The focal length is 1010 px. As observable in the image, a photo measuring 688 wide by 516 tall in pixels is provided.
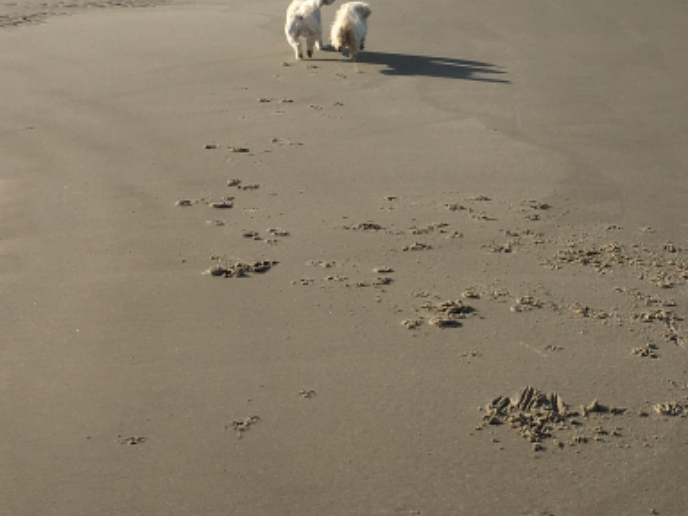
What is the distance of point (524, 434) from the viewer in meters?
3.47

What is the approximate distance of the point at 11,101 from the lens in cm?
804

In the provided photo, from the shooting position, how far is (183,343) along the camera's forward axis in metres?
4.27

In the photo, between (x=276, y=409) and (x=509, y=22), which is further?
(x=509, y=22)

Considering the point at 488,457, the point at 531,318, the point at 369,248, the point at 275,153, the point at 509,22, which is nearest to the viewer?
the point at 488,457

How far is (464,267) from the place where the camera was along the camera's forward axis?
4.87m

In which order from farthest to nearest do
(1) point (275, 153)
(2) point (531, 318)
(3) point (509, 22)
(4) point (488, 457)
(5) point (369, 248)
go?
(3) point (509, 22) > (1) point (275, 153) > (5) point (369, 248) > (2) point (531, 318) > (4) point (488, 457)

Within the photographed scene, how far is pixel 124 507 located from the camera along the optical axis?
3253 millimetres

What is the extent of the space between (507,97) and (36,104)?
351 centimetres

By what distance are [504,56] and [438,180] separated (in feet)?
12.3

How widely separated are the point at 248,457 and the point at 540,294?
1661 mm

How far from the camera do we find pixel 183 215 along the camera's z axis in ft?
18.6

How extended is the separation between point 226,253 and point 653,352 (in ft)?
7.22

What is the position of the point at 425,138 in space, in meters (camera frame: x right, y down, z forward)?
(0.56, -0.82, 6.96)

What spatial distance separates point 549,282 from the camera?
15.2 ft

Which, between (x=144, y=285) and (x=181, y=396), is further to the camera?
(x=144, y=285)

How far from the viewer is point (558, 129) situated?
705 centimetres

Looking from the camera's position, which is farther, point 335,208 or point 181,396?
point 335,208

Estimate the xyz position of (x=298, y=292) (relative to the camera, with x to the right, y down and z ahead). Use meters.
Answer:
(-0.19, 0.15, 4.68)

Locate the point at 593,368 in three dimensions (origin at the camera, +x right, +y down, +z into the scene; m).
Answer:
(0.97, 0.43, 3.88)

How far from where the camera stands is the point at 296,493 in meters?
3.25

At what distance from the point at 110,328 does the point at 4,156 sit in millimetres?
2747

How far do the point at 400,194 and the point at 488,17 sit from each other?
6256 mm
